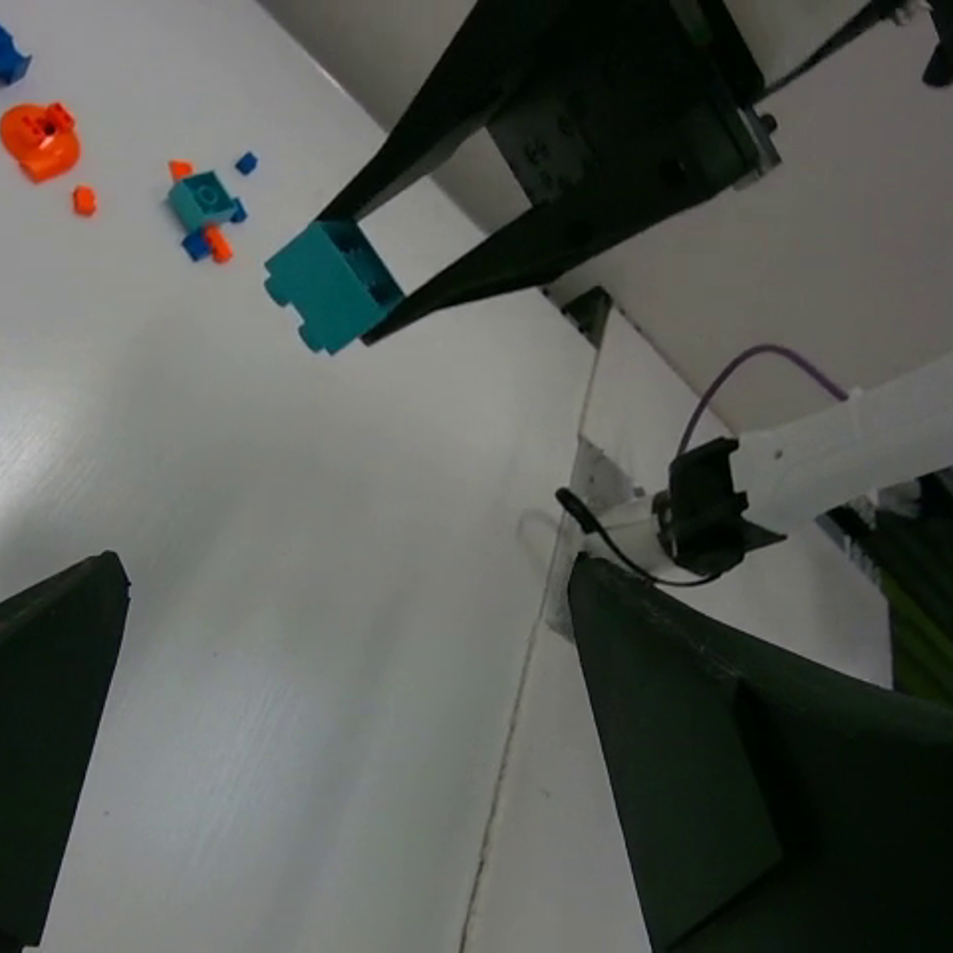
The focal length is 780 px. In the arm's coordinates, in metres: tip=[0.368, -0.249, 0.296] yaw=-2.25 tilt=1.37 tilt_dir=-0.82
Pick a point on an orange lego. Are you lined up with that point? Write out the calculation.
Orange lego: at (38, 134)
Spot straight below the gripper: (1, 741)
Error right in the image ≈ -0.050 m (measured parallel to the ground, though from here the point appears right of the landing spot)
Error up in the image ≈ 0.341 m
Image right, in the arm's axes = (cos(yaw), sin(yaw)) = (cos(-2.25), sin(-2.25)) = (-0.628, -0.778)
Image up, in the arm's axes = (-sin(yaw), cos(yaw)) = (0.778, -0.628)
Move = error right · image right + error up · image up = -0.050 · (-0.628, -0.778) + 0.341 · (0.778, -0.628) = (0.297, -0.175) m
New position = tip + move = (0.368, -0.249) + (0.297, -0.175) = (0.665, -0.424) m
Distance to move = √(0.297² + (-0.175)²) = 0.345 m
Lined up (within 0.02 m)? 0.345 ≥ 0.02, so no
